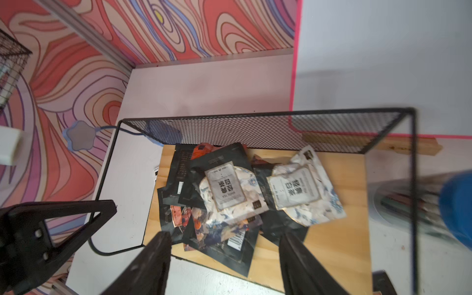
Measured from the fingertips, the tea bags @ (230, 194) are 10.5 centimetres away.
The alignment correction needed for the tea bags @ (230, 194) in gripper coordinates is 0.1 centimetres to the left and 4.9 centimetres down.
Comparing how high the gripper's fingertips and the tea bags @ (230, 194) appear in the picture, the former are lower.
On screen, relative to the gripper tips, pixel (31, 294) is lower.
